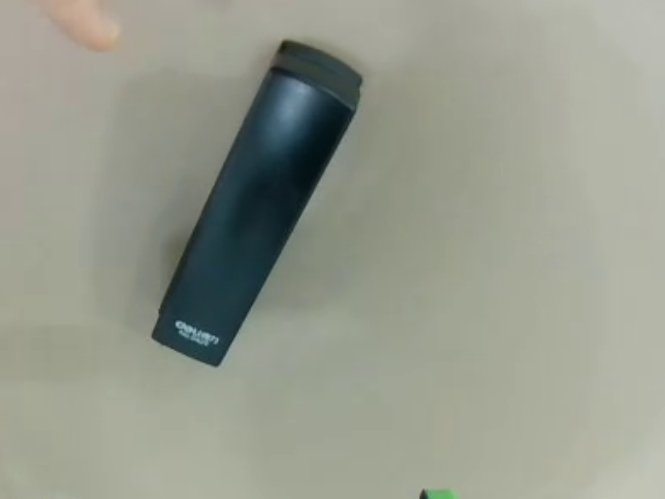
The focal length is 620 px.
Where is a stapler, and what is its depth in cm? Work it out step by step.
Position in the image: (260, 223)
Endpoints: (214, 184), (295, 223)
Size in pixels = √((295 − 214)² + (223 − 184)²) = 90 px
Real size ≈ 2.8 cm
Depth = focal length × real size ÷ size in pixels = 620 × 2.8 ÷ 90 = 19.3 cm
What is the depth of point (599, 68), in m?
0.200
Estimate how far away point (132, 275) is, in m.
0.250
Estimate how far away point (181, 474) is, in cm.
28.8
